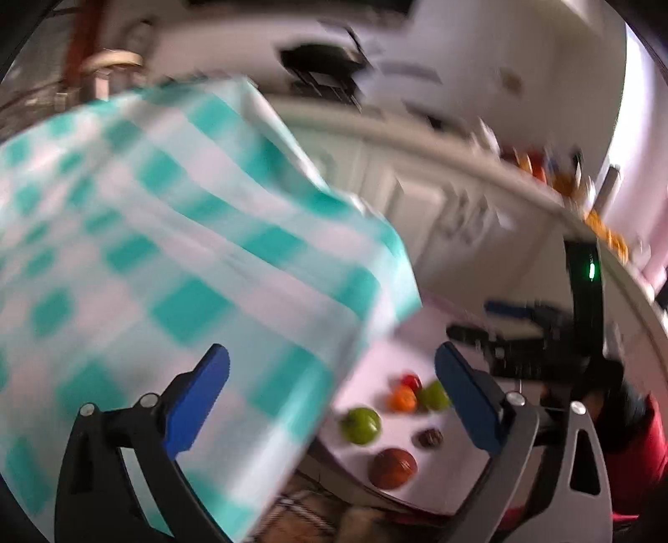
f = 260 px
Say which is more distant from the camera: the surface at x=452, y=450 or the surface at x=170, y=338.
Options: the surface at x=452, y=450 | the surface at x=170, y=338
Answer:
the surface at x=452, y=450
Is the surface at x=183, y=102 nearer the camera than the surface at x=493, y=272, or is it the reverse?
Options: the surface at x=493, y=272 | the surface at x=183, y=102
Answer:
the surface at x=183, y=102
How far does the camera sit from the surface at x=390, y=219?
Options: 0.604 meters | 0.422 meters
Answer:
0.604 meters
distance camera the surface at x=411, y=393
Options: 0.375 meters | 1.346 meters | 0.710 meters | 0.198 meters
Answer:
0.375 meters
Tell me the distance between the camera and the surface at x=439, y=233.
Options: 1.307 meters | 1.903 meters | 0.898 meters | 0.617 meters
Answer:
0.617 meters
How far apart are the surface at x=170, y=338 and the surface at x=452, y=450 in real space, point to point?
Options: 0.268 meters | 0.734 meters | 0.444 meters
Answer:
0.444 meters
